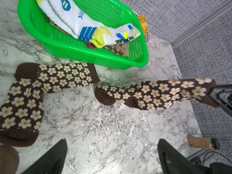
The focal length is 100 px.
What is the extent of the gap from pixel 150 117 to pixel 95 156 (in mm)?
261

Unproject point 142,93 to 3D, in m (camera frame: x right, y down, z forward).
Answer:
(0.064, 0.015, 0.242)

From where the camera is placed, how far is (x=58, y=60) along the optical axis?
281 mm

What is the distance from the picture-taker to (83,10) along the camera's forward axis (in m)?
0.367

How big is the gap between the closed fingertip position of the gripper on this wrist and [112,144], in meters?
0.225

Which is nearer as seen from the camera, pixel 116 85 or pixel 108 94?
pixel 108 94

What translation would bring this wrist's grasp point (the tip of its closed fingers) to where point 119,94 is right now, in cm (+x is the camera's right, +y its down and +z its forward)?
(1.6, -3.1, 18.5)

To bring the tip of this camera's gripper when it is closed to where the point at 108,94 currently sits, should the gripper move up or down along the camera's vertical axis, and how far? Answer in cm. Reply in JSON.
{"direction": "up", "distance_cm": 2.9}

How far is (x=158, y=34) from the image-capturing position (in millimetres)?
768

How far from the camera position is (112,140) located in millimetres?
294

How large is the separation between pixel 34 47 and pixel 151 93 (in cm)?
32.8

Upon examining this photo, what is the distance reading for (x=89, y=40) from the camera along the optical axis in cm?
30.7

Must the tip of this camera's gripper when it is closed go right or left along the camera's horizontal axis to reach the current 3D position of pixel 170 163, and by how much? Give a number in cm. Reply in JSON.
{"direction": "right", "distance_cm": 4.7}

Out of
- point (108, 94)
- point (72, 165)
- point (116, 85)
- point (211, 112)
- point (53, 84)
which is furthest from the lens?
point (211, 112)

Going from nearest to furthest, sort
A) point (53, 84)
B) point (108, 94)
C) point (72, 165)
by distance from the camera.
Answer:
point (72, 165), point (53, 84), point (108, 94)

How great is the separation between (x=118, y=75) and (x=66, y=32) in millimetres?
223

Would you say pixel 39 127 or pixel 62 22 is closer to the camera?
pixel 39 127

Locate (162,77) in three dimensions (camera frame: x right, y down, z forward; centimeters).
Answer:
(25.9, -5.1, 57.0)

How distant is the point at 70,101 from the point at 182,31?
922 mm

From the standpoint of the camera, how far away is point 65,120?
241 mm

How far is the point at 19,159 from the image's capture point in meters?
0.178

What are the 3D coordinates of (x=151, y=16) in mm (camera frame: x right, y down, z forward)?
(224, -418, 634)

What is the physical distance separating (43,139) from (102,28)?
1.153 ft

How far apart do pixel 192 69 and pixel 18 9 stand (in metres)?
0.931

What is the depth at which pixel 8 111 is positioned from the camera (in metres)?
0.187

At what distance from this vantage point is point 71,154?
0.744 feet

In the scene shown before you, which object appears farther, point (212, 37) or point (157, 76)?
point (212, 37)
